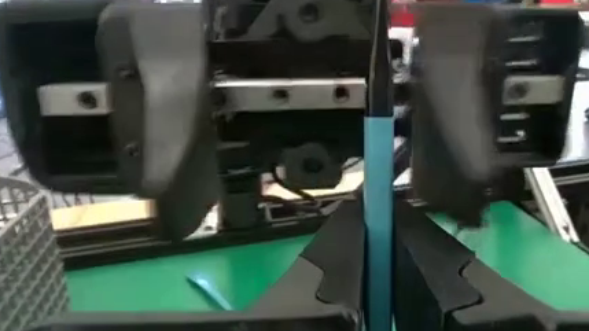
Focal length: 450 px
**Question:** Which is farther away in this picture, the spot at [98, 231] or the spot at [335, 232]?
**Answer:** spot at [98, 231]

